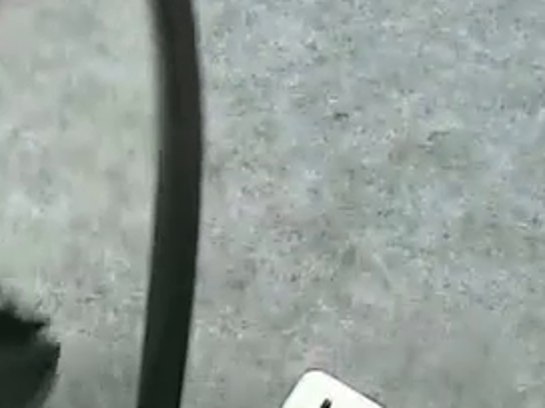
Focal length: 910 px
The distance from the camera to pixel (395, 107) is 334 millimeters.
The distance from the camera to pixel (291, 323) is 271 millimeters.
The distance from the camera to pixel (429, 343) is 270 millimeters.
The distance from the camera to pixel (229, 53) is 349 millimeters.
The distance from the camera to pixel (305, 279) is 282 millimeters.
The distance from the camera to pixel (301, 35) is 355 millimeters.
